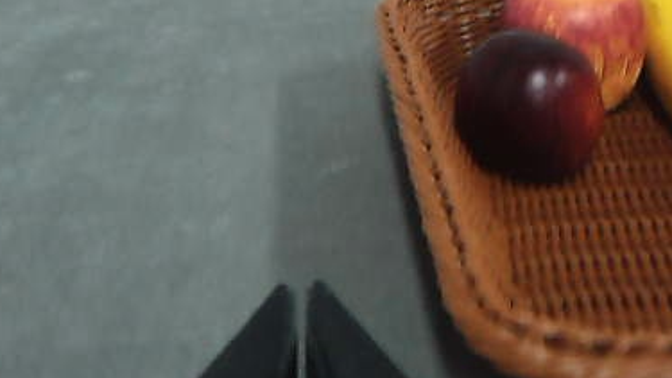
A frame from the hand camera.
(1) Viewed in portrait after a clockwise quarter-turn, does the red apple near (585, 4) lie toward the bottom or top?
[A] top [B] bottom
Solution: [B] bottom
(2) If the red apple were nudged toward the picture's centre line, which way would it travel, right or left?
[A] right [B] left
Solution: [B] left
